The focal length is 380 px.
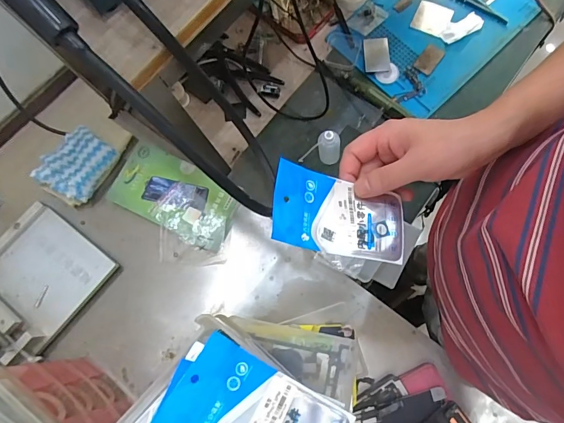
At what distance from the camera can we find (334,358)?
0.48 meters

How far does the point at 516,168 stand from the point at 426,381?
0.32 m

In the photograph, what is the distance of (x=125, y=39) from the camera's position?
1.319 feet

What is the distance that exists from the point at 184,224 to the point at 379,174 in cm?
36.6

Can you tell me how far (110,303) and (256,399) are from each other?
413mm

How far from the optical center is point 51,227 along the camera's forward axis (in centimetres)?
63.2

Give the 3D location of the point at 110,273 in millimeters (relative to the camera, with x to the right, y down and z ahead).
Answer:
(-246, 91, 609)

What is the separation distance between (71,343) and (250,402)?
424 millimetres

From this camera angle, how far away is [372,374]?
53.8 cm

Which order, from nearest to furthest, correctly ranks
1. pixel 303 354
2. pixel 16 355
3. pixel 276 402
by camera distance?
pixel 276 402 → pixel 303 354 → pixel 16 355

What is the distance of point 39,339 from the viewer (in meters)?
0.58

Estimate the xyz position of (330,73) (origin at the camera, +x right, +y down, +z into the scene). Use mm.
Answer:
(89, -245, 678)

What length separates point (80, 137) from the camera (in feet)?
2.12

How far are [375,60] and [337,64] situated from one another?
74mm

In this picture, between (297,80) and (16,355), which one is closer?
(16,355)

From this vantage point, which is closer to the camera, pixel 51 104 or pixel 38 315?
pixel 38 315

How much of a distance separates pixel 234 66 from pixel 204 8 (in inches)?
12.23

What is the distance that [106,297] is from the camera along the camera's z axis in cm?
62.0

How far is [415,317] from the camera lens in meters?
1.21

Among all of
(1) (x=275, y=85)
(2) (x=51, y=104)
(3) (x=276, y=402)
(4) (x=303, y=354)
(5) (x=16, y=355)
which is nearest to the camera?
(3) (x=276, y=402)

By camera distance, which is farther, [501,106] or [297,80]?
[297,80]

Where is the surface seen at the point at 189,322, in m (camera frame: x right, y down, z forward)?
(-0.130, 0.163, 0.587)

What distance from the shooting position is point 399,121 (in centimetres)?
32.1
